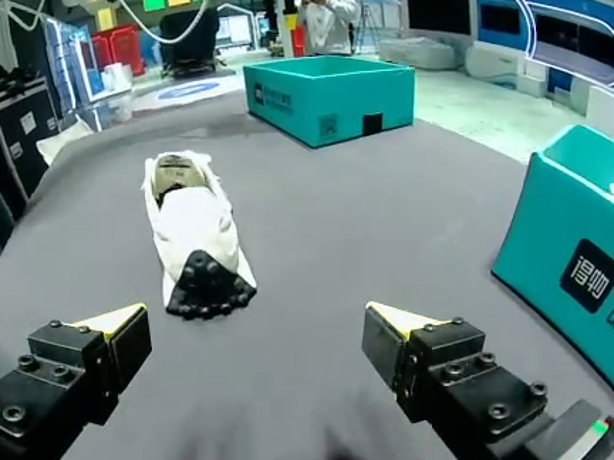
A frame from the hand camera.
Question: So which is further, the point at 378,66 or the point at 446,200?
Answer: the point at 378,66

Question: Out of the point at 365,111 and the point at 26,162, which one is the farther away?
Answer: the point at 26,162

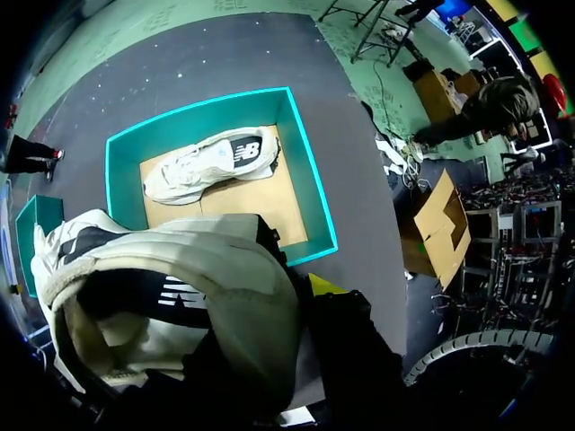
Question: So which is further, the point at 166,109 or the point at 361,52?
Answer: the point at 361,52

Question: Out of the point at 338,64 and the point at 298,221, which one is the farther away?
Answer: the point at 338,64

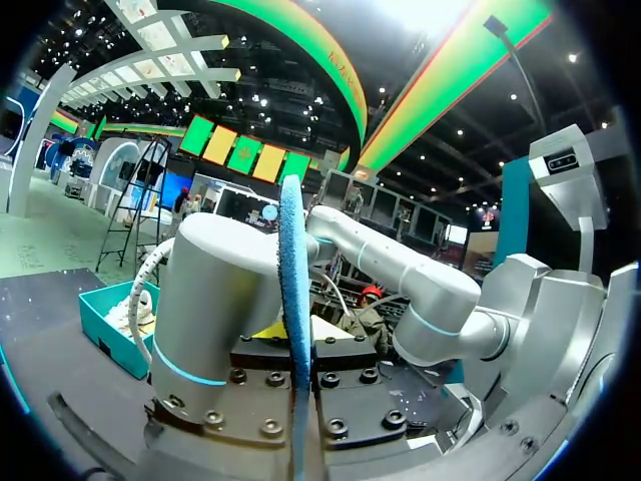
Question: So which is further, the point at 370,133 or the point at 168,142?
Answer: the point at 370,133

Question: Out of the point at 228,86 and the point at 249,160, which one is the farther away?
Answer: the point at 249,160

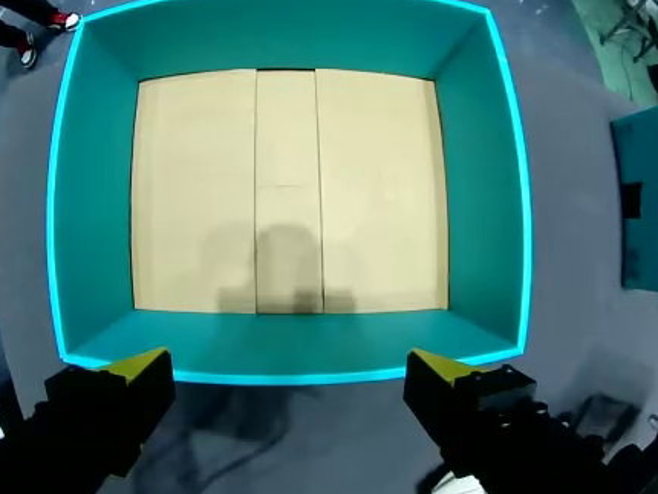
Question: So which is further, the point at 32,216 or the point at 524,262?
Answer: the point at 32,216

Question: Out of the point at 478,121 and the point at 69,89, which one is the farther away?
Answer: the point at 478,121

